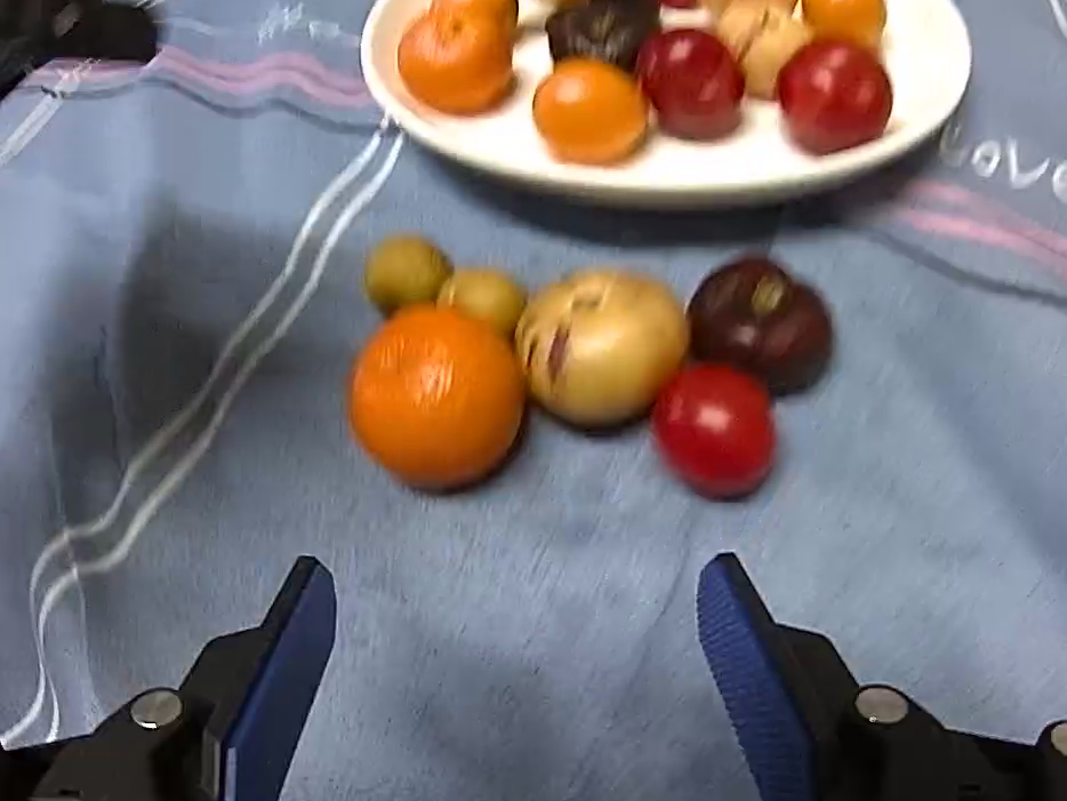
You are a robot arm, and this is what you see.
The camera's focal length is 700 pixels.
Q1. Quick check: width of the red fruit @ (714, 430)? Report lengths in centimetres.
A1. 3.3

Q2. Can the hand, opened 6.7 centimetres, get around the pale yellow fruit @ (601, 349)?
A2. yes

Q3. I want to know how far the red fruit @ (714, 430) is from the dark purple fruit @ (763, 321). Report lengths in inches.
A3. 1.5

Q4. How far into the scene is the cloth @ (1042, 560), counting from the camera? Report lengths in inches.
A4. 5.6

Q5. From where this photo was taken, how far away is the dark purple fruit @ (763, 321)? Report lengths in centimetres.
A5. 17.7

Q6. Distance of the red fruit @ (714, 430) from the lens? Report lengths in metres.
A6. 0.159

